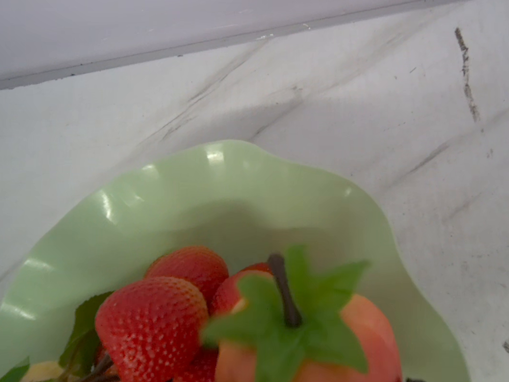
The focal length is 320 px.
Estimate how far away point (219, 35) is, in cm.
29.3
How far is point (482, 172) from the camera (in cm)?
20.0
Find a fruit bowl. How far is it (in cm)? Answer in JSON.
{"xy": [221, 195], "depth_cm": 17.6}
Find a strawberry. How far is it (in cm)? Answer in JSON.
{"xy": [150, 318], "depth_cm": 11.9}
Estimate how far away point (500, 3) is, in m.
0.231
